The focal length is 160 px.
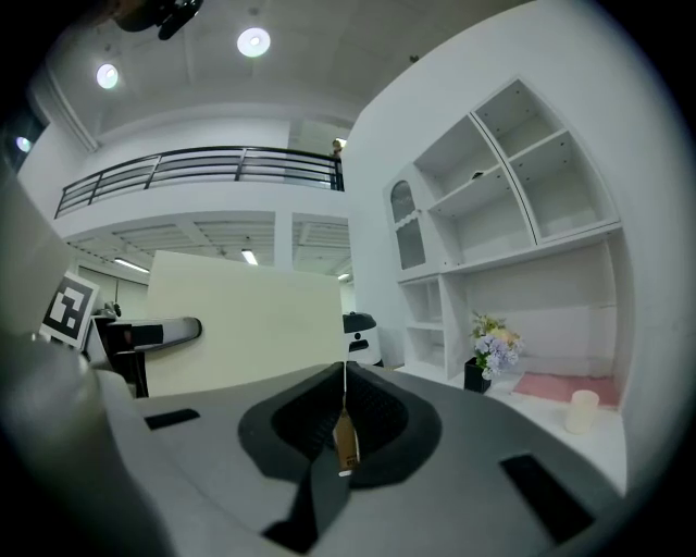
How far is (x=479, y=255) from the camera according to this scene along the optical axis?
2.300 ft

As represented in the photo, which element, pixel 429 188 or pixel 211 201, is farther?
pixel 211 201

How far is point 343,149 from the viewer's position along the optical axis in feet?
7.401

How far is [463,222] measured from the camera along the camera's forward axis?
76.0 cm

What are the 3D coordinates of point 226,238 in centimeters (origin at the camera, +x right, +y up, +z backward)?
(-221.5, 77.1, -258.3)

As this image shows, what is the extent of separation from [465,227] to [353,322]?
939mm

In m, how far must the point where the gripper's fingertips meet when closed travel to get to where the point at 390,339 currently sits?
1.413

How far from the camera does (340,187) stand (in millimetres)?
2370

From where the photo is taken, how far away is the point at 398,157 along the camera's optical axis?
1173 millimetres

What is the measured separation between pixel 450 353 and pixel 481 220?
66.9 cm

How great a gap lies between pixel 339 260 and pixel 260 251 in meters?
2.155

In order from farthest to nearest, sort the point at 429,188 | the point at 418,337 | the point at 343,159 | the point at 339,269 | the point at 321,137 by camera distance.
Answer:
the point at 339,269 → the point at 321,137 → the point at 343,159 → the point at 418,337 → the point at 429,188

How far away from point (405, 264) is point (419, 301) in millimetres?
257

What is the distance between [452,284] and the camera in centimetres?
71.0

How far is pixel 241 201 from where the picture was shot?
5.352ft

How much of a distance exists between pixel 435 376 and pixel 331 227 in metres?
2.603

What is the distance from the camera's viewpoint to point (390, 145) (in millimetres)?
1236

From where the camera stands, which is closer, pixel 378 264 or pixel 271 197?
pixel 378 264

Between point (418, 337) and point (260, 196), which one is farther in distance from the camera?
point (260, 196)

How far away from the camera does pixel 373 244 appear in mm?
1604

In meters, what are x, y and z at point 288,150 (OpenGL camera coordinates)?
(-0.924, 2.050, -2.117)

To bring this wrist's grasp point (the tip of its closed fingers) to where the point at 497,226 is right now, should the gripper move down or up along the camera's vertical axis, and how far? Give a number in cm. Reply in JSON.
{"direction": "up", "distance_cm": 30.8}

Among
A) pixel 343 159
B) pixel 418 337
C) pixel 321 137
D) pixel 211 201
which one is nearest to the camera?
pixel 418 337

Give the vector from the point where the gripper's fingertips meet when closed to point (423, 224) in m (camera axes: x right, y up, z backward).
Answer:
(0.375, 0.324, -0.625)

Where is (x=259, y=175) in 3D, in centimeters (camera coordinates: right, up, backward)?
(-125.5, 149.9, -195.1)

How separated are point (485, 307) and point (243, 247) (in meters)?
3.594

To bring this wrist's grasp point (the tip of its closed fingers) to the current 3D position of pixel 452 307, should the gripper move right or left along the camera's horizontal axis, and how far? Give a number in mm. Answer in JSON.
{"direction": "right", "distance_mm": 499}
